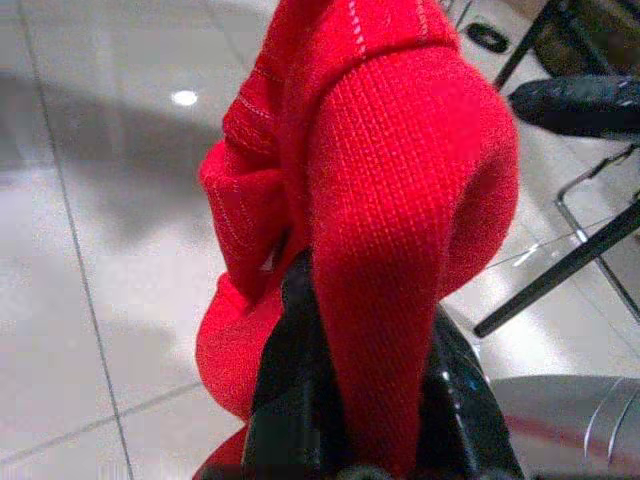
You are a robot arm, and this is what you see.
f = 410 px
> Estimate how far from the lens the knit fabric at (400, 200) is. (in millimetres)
51 mm
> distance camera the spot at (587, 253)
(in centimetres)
76.5 cm
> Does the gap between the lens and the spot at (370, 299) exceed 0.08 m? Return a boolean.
false
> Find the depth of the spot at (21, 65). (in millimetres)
927 mm
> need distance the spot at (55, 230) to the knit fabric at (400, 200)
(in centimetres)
87.4 cm
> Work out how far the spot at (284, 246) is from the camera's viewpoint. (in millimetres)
117 mm
